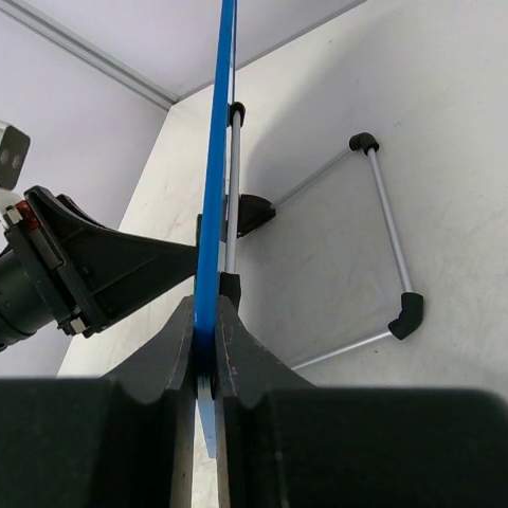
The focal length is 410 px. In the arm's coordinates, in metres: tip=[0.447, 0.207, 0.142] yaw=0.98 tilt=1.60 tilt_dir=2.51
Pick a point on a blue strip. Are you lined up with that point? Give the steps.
Blue strip: pixel (212, 216)
Where the gripper would land, going straight down: (415, 395)
Error right in the picture ≈ 0.032 m (measured in the arm's xy plane; from this camera angle, the point appears left of the landing spot)
Error up in the picture ≈ 0.008 m
Picture right, in the arm's axes = (cos(yaw), sin(yaw)) = (cos(0.98), sin(0.98)) = (0.557, 0.830)
Picture up, in the arm's axes = (-sin(yaw), cos(yaw)) = (-0.830, 0.557)
Move = error right × picture right + error up × picture up = 0.032 × (0.557, 0.830) + 0.008 × (-0.830, 0.557) = (0.011, 0.031) m
Goal = tip + move = (0.447, 0.207) + (0.011, 0.031) = (0.458, 0.238) m
Distance to move = √(0.011² + 0.031²) = 0.033 m
Lined up (within 0.02 m)? 0.033 ≥ 0.02, so no
